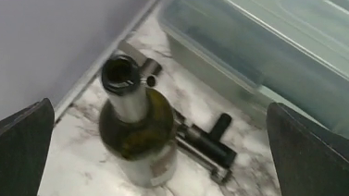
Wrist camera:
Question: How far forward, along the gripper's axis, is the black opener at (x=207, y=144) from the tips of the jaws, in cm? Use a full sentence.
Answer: The forward distance from the fingertips along the approach axis to the black opener at (x=207, y=144) is 15.2 cm.

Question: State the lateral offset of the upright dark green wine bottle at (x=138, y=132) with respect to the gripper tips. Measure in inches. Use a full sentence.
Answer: The TCP must translate sideways to align with the upright dark green wine bottle at (x=138, y=132), by 1.0 in left.

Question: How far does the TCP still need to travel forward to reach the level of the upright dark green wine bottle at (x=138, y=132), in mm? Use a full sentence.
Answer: In the gripper's forward direction, the gap from the tips to the upright dark green wine bottle at (x=138, y=132) measures 76 mm.

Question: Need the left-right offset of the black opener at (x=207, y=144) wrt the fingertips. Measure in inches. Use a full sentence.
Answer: The left/right gap between the gripper fingers and the black opener at (x=207, y=144) measures 2.0 in right.

